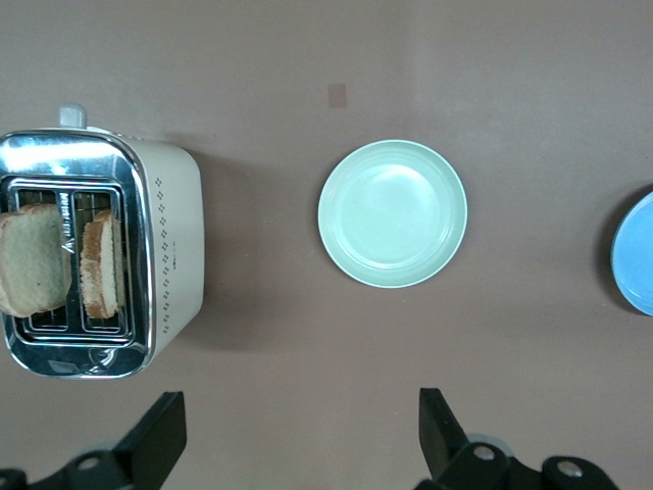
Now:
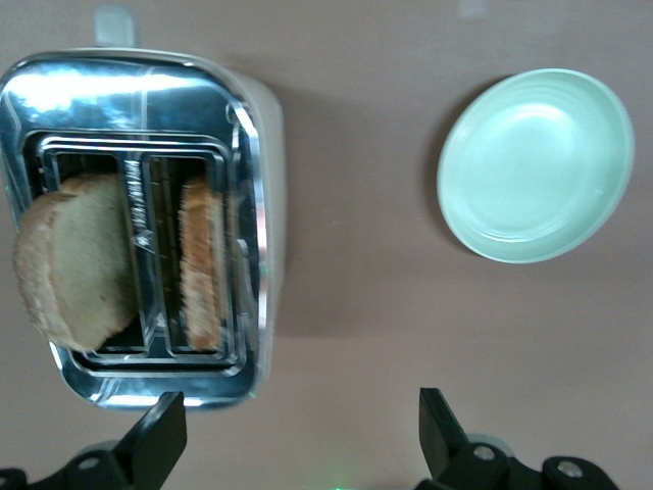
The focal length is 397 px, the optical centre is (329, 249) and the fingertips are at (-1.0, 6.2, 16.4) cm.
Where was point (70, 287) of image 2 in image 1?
[13, 270]
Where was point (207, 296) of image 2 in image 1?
[96, 276]
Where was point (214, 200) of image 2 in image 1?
[114, 219]
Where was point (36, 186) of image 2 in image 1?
[4, 209]
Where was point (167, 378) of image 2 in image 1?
[80, 347]
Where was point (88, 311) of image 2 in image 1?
[25, 290]
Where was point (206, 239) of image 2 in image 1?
[99, 239]
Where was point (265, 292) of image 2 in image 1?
[149, 284]
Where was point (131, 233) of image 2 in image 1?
[62, 241]
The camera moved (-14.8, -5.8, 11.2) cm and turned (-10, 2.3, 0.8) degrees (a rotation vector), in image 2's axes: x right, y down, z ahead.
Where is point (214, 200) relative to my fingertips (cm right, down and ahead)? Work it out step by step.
Same point in image 1: (114, 219)
Lens distortion: small
With the camera's turn undone = (114, 219) rotated by (10, -2.3, -0.8) degrees = (85, 149)
Shift in x = 85 − 214 = -129 px
Pixels from centre = 85 − 329 = -244 px
Depth = (focal length × move right − pixels from centre × move ahead) ÷ shift = (397 × (-14.8) − (-244) × 11.2) ÷ (-129) = (-5875.6 − (-2732.8)) ÷ (-129) = -3142.8 ÷ (-129) = 24.4 cm
Right of the camera = (x − centre x) × depth ÷ focal length = (214 − 329) × 24.4 ÷ 397 = -7.1 cm
Down from the camera = (y − centre y) × depth ÷ focal length = (200 − 249) × 24.4 ÷ 397 = -3.0 cm
Offset = (right, down, depth) − fingertips = (-7.1, -3.0, 24.4) − (-1.0, 6.2, 16.4) = (-6.1, -9.2, 8.0) cm
Would closing now pinch that exact spot? no
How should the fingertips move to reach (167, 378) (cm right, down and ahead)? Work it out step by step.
Same point in image 1: (80, 347)
Lens distortion: small
With the camera's turn undone = (80, 347) rotated by (10, -2.3, -0.8) degrees = (66, 281)
Shift in x = 66 − 167 = -101 px
Pixels from centre = 66 − 329 = -263 px
Depth = (focal length × move right − pixels from centre × move ahead) ÷ shift = (397 × (-14.8) − (-263) × 11.2) ÷ (-101) = (-5875.6 − (-2945.6)) ÷ (-101) = -2930 ÷ (-101) = 29.0 cm
Right of the camera = (x − centre x) × depth ÷ focal length = (167 − 329) × 29.0 ÷ 397 = -11.8 cm
Down from the camera = (y − centre y) × depth ÷ focal length = (378 − 249) × 29.0 ÷ 397 = 9.4 cm
Offset = (right, down, depth) − fingertips = (-11.8, 9.4, 29.0) − (-1.0, 6.2, 16.4) = (-10.8, 3.2, 12.6) cm
Would closing now pinch that exact spot? no
